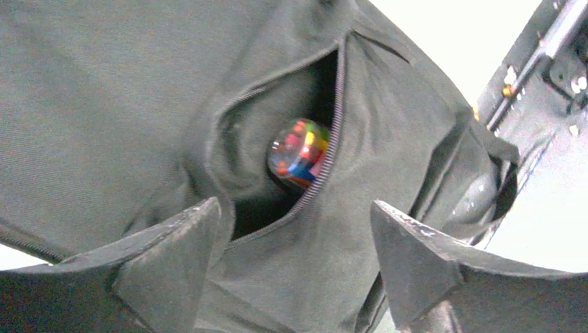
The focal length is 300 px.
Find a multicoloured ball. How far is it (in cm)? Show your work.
Position in the image: (299, 153)
Edges: (285, 181), (311, 120)
Span in the image = sqrt((311 - 285)^2 + (181 - 120)^2) = 66 px
Physical span ≈ 4.3 cm
Depth = focal length * physical span / span in the image = 300 * 4.3 / 66 = 19.5 cm
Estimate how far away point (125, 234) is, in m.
0.179
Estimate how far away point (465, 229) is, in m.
0.321
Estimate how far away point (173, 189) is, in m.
0.181
